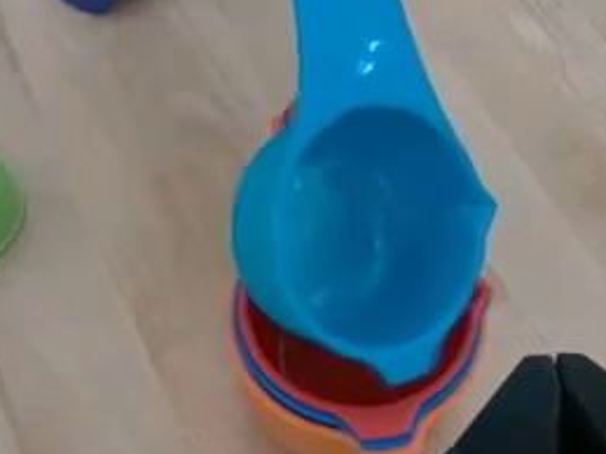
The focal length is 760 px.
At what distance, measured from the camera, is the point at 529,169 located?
1.144 ft

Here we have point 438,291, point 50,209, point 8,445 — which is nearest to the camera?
point 438,291

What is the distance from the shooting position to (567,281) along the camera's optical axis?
0.316 meters

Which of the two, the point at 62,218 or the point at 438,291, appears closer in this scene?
the point at 438,291

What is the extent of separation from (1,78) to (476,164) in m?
0.209

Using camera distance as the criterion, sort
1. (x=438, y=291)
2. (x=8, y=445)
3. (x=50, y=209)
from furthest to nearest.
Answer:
(x=50, y=209) > (x=8, y=445) > (x=438, y=291)

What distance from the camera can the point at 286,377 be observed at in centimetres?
23.2

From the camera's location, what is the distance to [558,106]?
371 millimetres

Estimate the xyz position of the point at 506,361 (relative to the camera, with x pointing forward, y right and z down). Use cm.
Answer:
(29.5, 8.2, 5.4)

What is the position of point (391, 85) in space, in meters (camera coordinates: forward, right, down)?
(0.201, 0.024, -0.037)

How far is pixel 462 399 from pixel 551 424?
218mm

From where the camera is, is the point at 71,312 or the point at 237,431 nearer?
the point at 237,431

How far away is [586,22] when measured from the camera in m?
0.406

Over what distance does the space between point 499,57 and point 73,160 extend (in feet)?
0.684

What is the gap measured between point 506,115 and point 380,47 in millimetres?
184

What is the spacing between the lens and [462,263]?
21.8 cm

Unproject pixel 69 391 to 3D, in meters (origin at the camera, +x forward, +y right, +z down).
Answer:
(0.286, -0.079, 0.058)

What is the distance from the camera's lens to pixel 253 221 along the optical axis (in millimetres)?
206

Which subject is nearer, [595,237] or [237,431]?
[237,431]

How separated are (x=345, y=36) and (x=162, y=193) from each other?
6.06 inches

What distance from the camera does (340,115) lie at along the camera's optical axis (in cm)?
19.6

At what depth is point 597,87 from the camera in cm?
38.0
